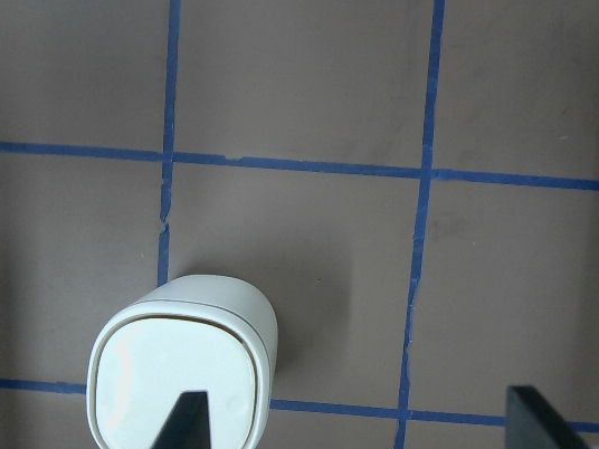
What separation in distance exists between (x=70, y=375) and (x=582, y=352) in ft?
1.645

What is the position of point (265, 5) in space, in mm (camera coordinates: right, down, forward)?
(-31, -199, 464)

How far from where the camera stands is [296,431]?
517mm

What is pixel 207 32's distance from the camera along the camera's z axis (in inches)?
18.48

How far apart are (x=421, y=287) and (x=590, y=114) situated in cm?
22.2

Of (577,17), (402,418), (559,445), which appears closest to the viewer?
(559,445)

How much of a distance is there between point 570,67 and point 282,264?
1.055ft

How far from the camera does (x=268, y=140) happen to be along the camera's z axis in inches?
18.93

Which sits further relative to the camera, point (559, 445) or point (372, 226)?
point (372, 226)

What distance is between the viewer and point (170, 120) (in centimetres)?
48.3

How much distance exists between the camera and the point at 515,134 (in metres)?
0.467

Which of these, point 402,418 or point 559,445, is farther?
point 402,418

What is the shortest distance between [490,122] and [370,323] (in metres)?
0.220

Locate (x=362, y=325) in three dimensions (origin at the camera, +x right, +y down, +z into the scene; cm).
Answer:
(6.1, 9.8, 50.0)

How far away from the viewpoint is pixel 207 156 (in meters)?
0.486

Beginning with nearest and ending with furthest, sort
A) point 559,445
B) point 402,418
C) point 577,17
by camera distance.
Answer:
point 559,445, point 577,17, point 402,418

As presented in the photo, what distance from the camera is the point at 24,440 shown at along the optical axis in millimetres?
537

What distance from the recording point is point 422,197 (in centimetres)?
48.0

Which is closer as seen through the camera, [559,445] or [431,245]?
[559,445]

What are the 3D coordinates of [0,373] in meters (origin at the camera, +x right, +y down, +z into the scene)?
(-0.297, 0.149, 0.528)

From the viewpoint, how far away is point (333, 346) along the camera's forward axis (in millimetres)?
504

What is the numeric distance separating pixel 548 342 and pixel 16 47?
572 mm

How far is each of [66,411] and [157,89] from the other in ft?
1.087
